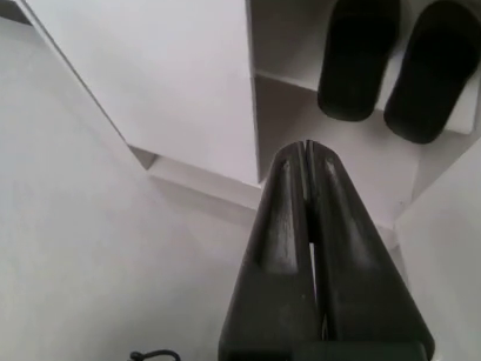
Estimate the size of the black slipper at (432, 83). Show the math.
True span ≈ 16.9 cm
Opposite edges: (411, 140), (461, 6)
Span in the image = √((461 − 411)² + (140 − 6)²) = 143 px
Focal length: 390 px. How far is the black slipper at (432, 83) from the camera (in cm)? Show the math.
Distance = focal length × true span / span in the image = 390 × 16.9 / 143 = 46.1 cm
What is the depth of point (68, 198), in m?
0.876
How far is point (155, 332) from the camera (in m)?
0.804
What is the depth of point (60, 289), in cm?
84.2
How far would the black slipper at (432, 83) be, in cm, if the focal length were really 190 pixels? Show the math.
Distance = focal length × true span / span in the image = 190 × 16.9 / 143 = 22.5 cm
